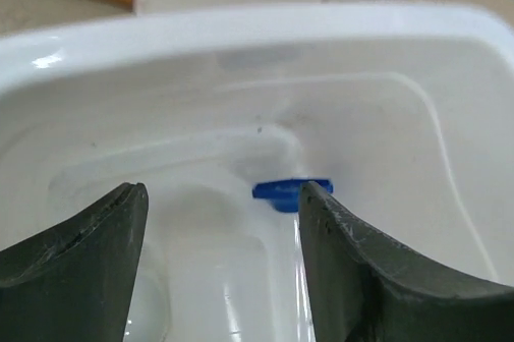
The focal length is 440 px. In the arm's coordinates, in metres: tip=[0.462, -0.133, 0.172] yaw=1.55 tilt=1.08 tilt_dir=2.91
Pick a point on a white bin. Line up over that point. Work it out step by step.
White bin: at (382, 98)
Spot straight below the gripper: (144, 197)
Error right in the image ≈ 0.103 m
Error up in the image ≈ 0.051 m
Image right, in the arm's axes = (cos(yaw), sin(yaw)) = (cos(1.55), sin(1.55)) = (0.021, 1.000)
Image up, in the arm's axes = (-sin(yaw), cos(yaw)) = (-1.000, 0.021)
Move = error right × image right + error up × image up = 0.103 × (0.021, 1.000) + 0.051 × (-1.000, 0.021) = (-0.049, 0.104) m
Target = tip + move = (0.462, -0.133) + (-0.049, 0.104) = (0.413, -0.029) m
Distance to move = √((-0.049)² + 0.104²) = 0.115 m
Lined up before the move (within 0.02 m)? 0.115 ≥ 0.02, so no
